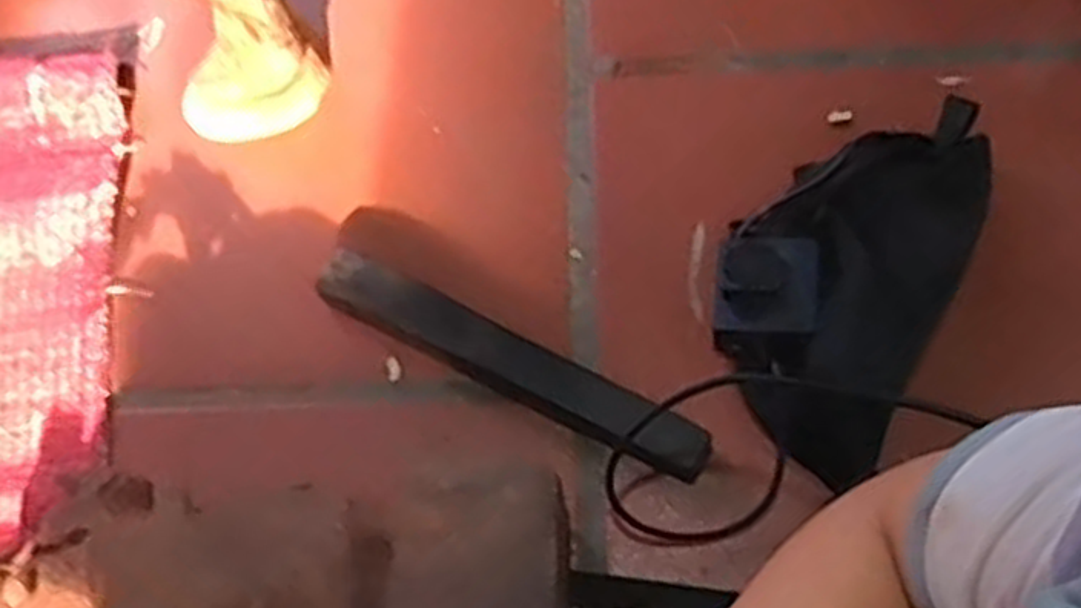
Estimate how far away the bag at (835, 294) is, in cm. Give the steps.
Opposite edges: (952, 95), (785, 456)
Actual span ≈ 28.7 cm
Span in pixels = sqrt((952 - 785)^2 + (456 - 95)^2) = 398 px
Focal length ≈ 1070 px
Distance = focal length * actual span / span in pixels = 1070 * 28.7 / 398 = 77.2 cm
